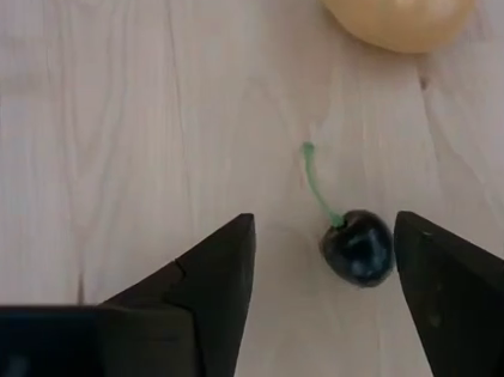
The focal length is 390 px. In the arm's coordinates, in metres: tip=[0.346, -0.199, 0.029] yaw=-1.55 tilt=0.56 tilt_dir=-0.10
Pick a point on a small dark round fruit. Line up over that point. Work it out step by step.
Small dark round fruit: pixel (356, 244)
Spot straight below the gripper: (302, 236)
Offset right in the picture ≈ 0.016 m
Offset up in the picture ≈ -0.002 m
Picture right, in the arm's axes = (cos(yaw), sin(yaw)) = (cos(-1.55), sin(-1.55)) = (0.021, -1.000)
Picture up, in the arm's axes = (-sin(yaw), cos(yaw)) = (1.000, 0.021)
Move = offset right × picture right + offset up × picture up = 0.016 × (0.021, -1.000) + (-0.002) × (1.000, 0.021) = (-0.002, -0.016) m
Target = tip + move = (0.346, -0.199) + (-0.002, -0.016) = (0.344, -0.215) m
Length of the move = √((-0.002)² + (-0.016)²) = 0.016 m
Lined up to begin with (within 0.02 m)? 0.016 < 0.02, so yes
